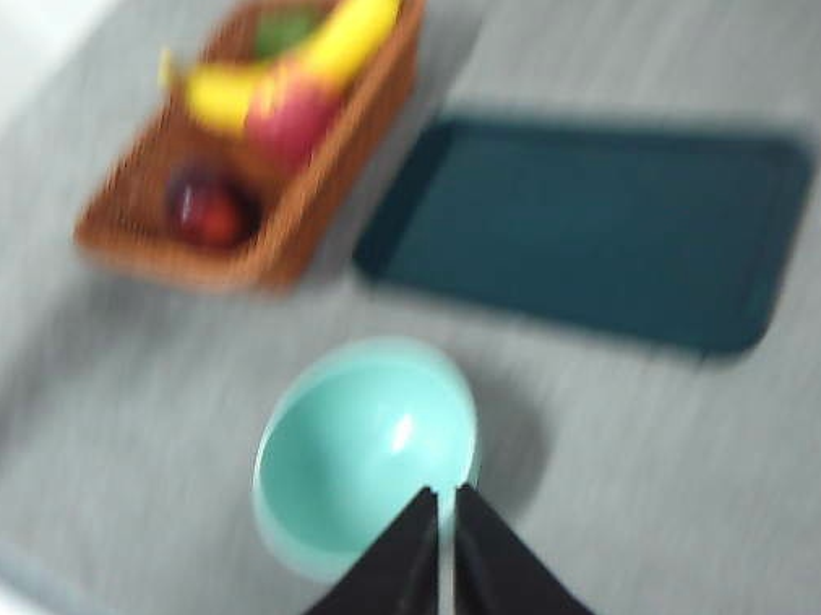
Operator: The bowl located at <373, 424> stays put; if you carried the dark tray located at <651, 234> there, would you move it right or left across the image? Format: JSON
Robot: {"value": "left"}
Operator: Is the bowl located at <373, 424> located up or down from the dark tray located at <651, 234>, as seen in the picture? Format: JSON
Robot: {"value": "down"}
